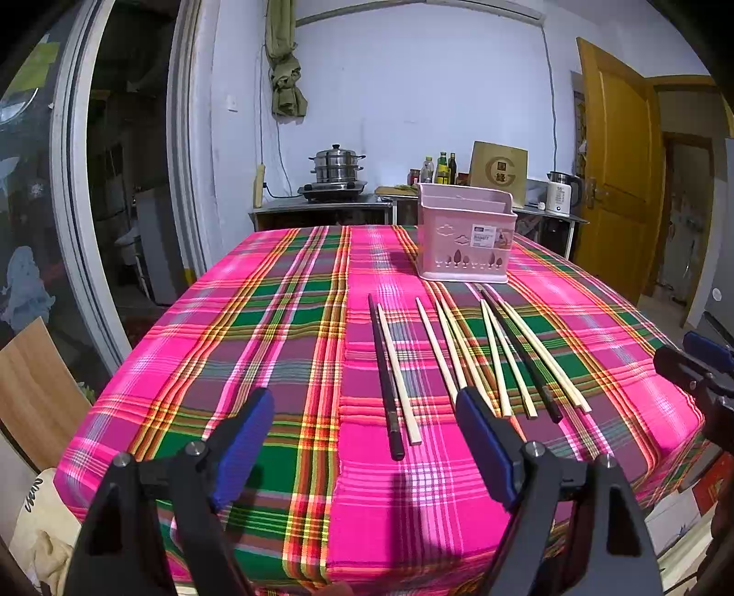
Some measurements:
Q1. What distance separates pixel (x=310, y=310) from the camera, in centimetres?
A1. Roughly 33.3 centimetres.

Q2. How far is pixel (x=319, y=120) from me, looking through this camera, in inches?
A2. Roughly 57.9 inches.

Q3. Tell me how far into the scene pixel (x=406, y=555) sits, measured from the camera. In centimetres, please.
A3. Roughly 10.6 centimetres.

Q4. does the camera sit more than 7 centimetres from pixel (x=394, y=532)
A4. Yes.

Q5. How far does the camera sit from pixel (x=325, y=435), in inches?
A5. Roughly 7.1 inches.

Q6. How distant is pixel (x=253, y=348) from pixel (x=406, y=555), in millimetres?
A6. Roughly 230 millimetres.

